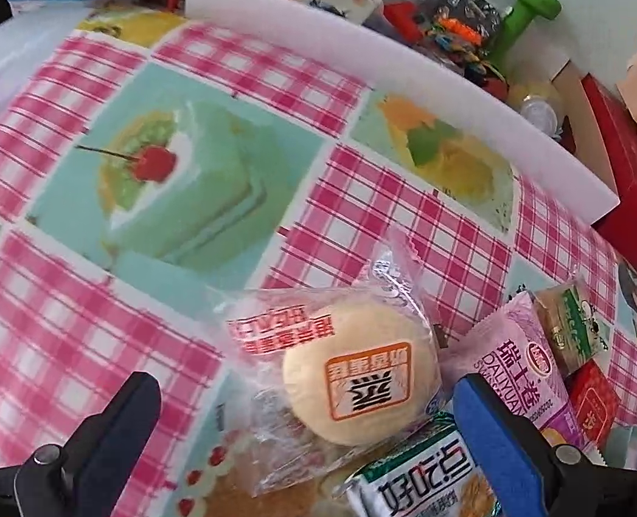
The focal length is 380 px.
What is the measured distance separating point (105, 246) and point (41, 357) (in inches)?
2.32

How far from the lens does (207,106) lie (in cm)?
18.5

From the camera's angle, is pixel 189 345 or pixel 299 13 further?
pixel 299 13

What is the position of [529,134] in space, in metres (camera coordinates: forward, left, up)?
(0.244, -0.162, 0.096)

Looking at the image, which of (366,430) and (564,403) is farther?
(564,403)

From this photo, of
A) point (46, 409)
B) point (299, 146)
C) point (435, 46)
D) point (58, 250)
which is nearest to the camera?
point (46, 409)

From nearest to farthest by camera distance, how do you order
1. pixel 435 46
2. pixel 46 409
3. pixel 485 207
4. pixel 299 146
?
1. pixel 46 409
2. pixel 299 146
3. pixel 485 207
4. pixel 435 46

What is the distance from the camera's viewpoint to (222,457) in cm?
13.2

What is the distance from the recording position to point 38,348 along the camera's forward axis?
0.126 m

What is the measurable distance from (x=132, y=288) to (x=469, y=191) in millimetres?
196

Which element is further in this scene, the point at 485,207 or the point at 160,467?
the point at 485,207

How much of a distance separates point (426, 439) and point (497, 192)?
165 mm

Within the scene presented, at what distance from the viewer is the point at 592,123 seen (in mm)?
327

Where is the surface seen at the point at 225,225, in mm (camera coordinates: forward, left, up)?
(170, 43, 15)

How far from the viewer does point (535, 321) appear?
6.37 inches

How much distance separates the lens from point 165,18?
7.98 inches

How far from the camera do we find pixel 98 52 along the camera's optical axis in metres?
0.178

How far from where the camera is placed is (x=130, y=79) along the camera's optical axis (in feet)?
0.584

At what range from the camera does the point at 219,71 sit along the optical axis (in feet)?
0.639

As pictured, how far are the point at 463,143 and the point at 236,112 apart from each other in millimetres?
150

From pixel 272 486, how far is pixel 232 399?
4.0 cm

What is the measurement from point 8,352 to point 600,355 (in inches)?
14.13

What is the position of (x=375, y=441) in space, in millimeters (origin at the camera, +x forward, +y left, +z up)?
(130, -22, -70)
